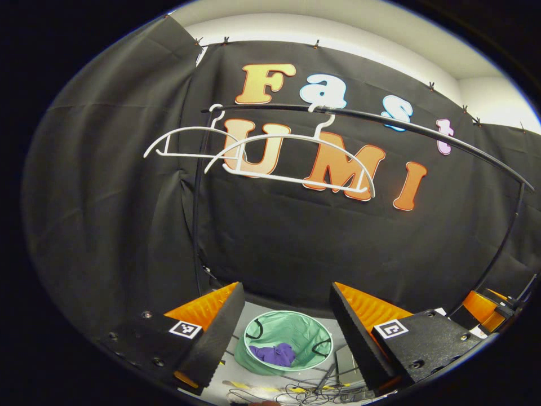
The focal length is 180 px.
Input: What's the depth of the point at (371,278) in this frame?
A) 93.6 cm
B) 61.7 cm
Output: A) 93.6 cm
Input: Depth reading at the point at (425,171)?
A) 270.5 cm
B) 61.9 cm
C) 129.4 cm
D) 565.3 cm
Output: B) 61.9 cm
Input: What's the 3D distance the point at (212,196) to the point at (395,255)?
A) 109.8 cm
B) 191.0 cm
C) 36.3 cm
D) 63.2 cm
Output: A) 109.8 cm
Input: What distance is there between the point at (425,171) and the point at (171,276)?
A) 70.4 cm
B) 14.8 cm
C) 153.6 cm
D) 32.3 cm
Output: C) 153.6 cm
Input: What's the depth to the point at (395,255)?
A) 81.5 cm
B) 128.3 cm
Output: A) 81.5 cm
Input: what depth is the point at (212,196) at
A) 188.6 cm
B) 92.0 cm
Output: B) 92.0 cm
